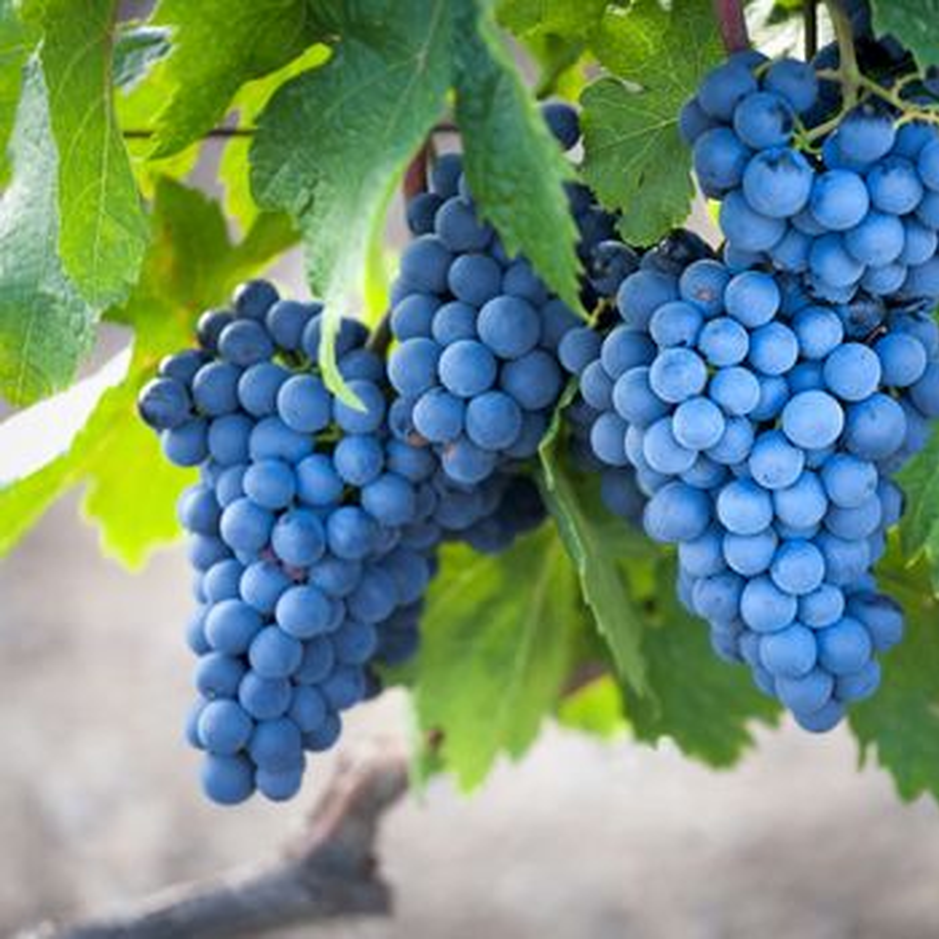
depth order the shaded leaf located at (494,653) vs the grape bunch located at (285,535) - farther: The shaded leaf
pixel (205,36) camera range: 0.702 metres
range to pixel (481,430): 0.741 metres
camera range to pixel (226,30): 0.704 metres
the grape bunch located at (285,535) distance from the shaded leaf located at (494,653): 0.179 metres
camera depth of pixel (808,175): 0.669 metres
